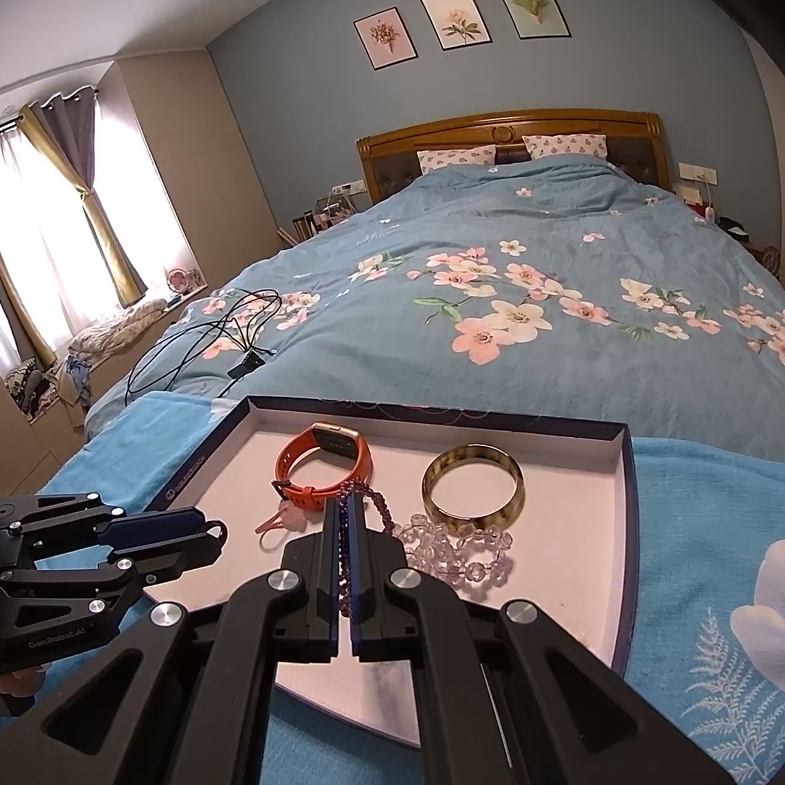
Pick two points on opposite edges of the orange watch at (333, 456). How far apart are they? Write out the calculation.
True span ≈ 6.7 cm
Edge pixels: (277, 490), (364, 438)
Span in pixels = sqrt((364 - 277)^2 + (490 - 438)^2) = 101 px
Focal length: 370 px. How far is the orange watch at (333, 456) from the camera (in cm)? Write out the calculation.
Depth = focal length * true span / span in pixels = 370 * 6.7 / 101 = 24.5 cm
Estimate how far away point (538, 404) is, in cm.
35.2
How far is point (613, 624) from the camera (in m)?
0.12
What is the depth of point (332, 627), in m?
0.07
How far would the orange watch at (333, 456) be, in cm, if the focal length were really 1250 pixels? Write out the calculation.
Depth = focal length * true span / span in pixels = 1250 * 6.7 / 101 = 82.9 cm
